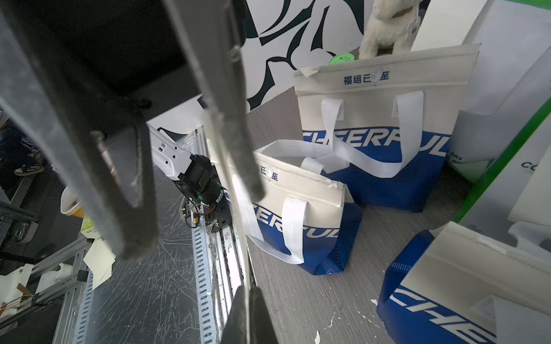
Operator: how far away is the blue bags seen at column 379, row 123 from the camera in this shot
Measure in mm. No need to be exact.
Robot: 307
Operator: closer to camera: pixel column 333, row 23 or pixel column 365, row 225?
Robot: pixel column 365, row 225
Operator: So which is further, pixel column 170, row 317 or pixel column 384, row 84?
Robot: pixel column 170, row 317
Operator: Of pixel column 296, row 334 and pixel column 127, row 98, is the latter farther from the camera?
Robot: no
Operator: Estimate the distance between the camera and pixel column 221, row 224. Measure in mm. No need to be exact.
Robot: 511
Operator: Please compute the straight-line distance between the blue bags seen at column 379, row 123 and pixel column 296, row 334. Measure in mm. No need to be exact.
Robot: 347
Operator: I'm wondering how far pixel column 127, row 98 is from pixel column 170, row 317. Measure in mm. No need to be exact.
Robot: 504
